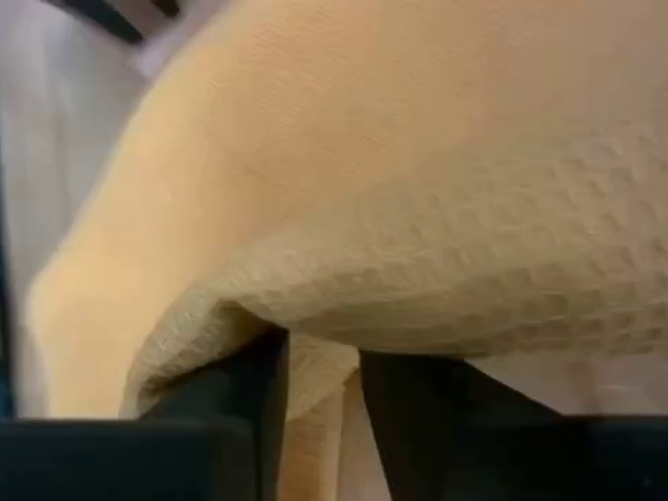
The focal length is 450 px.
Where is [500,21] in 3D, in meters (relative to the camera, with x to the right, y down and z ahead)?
(0.049, -0.068, 0.137)

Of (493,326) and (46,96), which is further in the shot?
(46,96)

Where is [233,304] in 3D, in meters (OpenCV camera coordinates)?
(-0.017, 0.009, 0.075)

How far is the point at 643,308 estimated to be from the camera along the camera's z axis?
6.9 cm

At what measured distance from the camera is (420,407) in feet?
0.226

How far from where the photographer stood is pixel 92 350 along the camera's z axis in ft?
0.516

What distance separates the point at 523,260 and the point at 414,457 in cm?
3.5

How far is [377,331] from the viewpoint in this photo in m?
0.076

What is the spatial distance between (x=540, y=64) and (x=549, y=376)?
0.284ft

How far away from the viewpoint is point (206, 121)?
15.0cm

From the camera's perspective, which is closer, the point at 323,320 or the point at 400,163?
the point at 323,320

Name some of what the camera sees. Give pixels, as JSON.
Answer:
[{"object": "yellow towel", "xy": [317, 383]}]

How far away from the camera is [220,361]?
0.241ft

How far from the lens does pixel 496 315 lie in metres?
0.071

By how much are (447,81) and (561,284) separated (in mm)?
91

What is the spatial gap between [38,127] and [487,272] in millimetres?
307

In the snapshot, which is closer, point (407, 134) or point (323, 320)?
point (323, 320)

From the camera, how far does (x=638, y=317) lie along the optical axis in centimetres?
7.0
